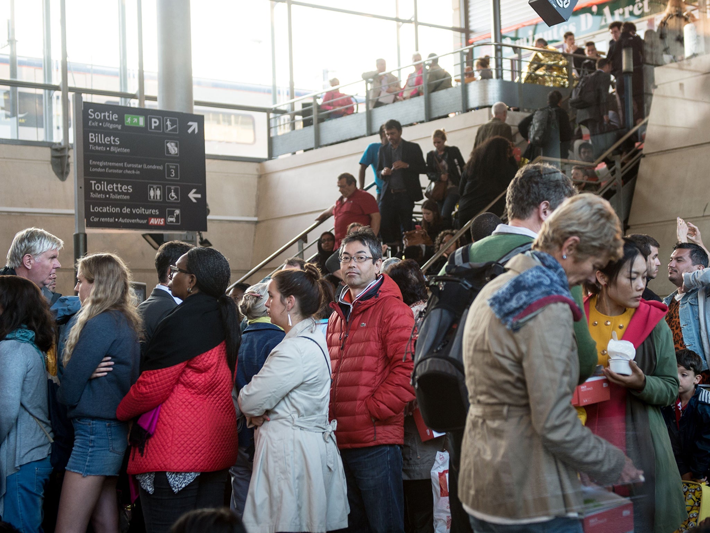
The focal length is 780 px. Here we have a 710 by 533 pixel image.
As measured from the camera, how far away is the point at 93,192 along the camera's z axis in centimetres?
735

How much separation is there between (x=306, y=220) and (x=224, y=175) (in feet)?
5.94

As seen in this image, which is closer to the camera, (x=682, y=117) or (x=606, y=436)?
(x=606, y=436)

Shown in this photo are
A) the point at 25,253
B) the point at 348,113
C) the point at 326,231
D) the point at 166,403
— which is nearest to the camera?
the point at 166,403

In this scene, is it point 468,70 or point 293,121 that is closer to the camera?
point 468,70

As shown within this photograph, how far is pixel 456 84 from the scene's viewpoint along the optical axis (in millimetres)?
12422

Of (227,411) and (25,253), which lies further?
(25,253)

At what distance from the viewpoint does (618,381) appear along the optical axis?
289 cm

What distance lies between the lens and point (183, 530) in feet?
6.64

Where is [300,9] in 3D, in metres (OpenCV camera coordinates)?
(-1.14, -5.34, 16.16)

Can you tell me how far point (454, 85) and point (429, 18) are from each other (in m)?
6.16

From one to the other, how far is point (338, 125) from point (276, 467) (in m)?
10.8

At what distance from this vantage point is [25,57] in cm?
1267

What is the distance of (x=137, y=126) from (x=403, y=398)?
5070 millimetres

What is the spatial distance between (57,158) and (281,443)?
405 inches

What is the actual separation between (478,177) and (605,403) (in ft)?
17.4

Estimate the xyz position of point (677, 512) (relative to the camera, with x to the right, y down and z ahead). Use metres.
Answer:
(1.22, 0.93, 2.93)

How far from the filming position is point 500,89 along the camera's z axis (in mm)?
11008

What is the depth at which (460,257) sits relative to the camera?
8.82 feet

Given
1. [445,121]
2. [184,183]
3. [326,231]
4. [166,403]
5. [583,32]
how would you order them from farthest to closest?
[583,32] > [445,121] > [326,231] > [184,183] > [166,403]

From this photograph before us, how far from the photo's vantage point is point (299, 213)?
44.9 ft

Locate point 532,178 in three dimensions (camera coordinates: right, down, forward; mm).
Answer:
(629, -310, 2748)

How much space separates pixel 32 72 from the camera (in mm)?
12570
